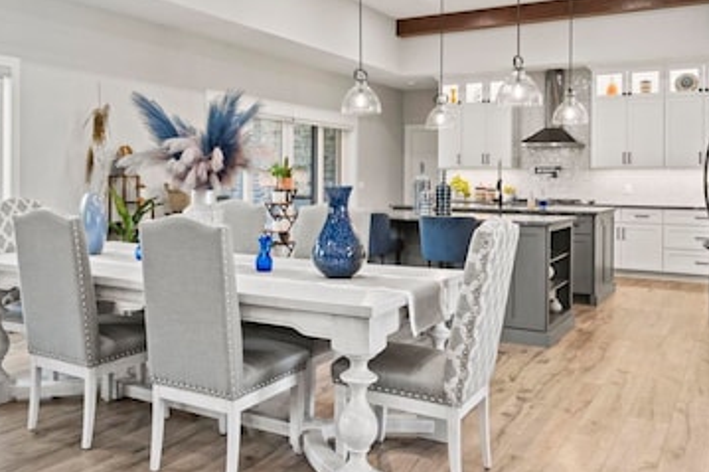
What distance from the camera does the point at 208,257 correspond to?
2.55 metres

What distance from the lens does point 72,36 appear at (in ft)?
18.3

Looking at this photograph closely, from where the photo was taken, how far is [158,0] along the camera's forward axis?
5462mm

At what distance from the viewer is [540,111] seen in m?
9.56

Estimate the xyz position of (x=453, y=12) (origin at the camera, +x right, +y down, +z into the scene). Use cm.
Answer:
(119, -271, 900)

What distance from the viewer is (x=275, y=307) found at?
265 centimetres

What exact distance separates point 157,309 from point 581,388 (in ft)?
8.37

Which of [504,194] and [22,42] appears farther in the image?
[504,194]

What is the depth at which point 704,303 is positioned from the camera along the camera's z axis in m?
7.11

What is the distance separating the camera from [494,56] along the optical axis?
30.2ft

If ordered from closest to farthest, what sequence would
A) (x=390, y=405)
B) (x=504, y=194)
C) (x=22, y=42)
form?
(x=390, y=405) < (x=22, y=42) < (x=504, y=194)

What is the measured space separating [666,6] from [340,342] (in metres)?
7.01

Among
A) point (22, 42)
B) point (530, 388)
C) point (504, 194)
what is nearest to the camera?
point (530, 388)

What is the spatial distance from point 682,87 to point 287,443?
7.23 m

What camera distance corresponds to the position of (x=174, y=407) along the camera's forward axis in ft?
11.7

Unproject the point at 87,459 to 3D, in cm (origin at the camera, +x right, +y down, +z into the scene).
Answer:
(-107, 89, 295)

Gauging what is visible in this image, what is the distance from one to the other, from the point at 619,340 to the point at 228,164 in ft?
11.2

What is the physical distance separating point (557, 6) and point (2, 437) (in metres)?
7.33

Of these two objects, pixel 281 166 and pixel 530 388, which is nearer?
pixel 530 388

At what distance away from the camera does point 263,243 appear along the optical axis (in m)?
3.28

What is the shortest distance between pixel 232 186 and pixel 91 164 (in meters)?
2.97

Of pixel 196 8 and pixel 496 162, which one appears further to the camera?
pixel 496 162

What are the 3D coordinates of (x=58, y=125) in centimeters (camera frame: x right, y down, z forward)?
(-232, -86, 557)
